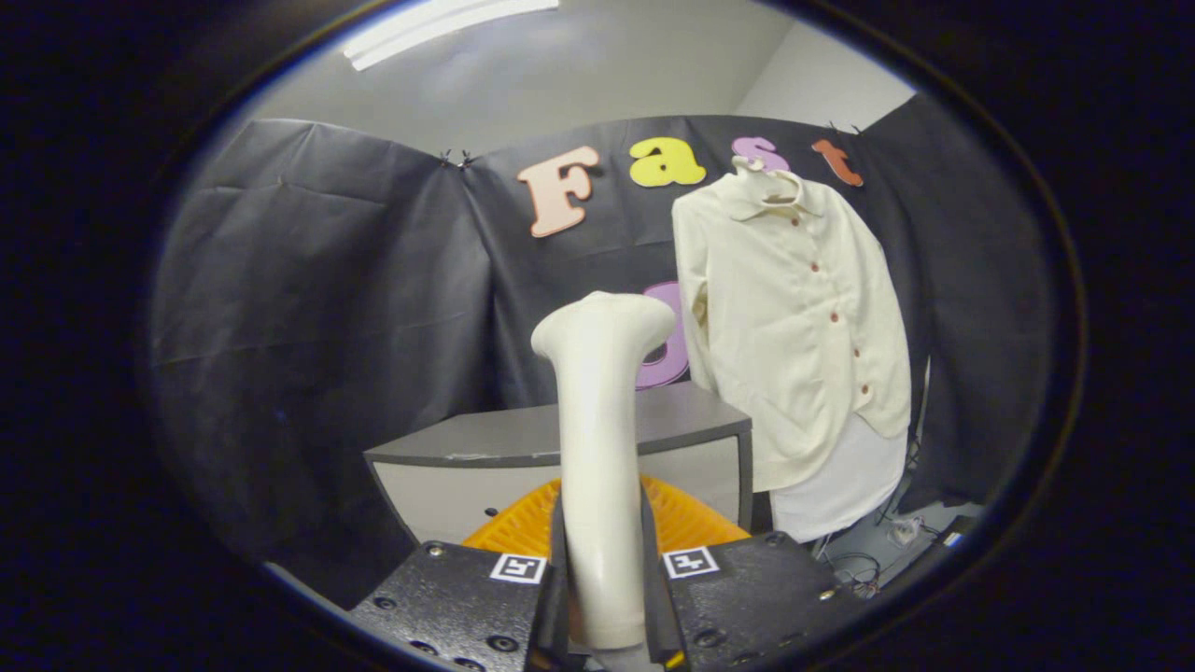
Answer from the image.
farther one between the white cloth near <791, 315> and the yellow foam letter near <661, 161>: the yellow foam letter
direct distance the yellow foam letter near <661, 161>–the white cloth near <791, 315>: 71.9 centimeters
